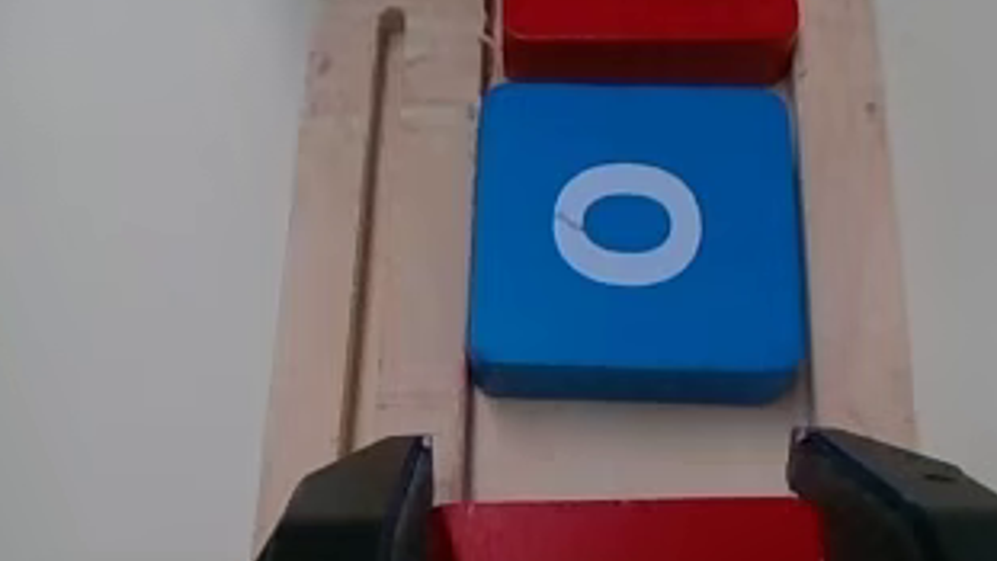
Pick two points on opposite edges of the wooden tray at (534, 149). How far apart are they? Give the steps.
Physical size ≈ 6.1 cm
Endpoints: (295, 167), (884, 124)
Size in pixels = √((884 - 295)² + (167 - 124)²) = 591 px
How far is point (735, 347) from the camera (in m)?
0.113
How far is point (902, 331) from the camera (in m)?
0.122
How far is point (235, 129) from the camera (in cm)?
14.2
